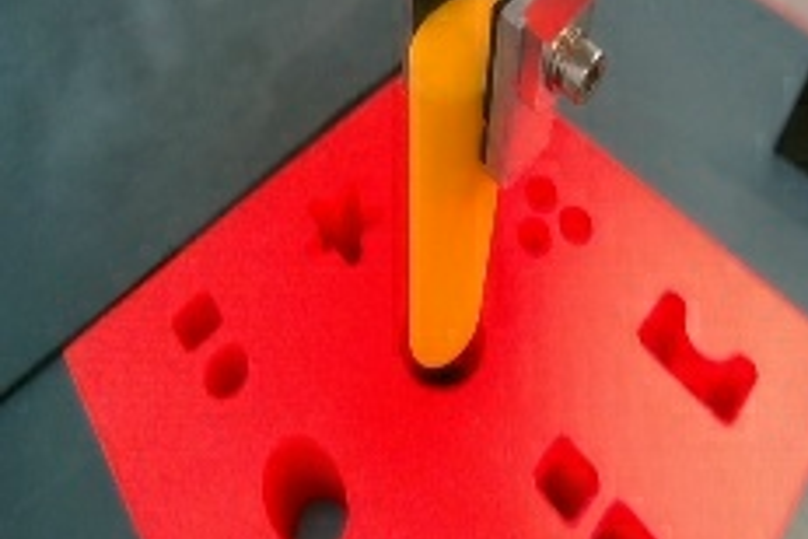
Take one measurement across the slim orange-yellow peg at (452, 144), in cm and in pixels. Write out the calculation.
Physical size: about 10.2 cm
Edges: (452, 1), (452, 358)
Size in the image = 358 - 1 = 357 px
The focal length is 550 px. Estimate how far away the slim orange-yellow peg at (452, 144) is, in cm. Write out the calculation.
Distance from the camera = focal length * physical size / size in the image = 550 * 10.2 / 357 = 15.7 cm
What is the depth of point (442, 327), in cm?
18.8
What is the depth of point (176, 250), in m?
0.309
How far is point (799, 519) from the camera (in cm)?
23.3
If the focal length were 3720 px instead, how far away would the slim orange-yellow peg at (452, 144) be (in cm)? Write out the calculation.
Distance from the camera = focal length * physical size / size in the image = 3720 * 10.2 / 357 = 106.3 cm
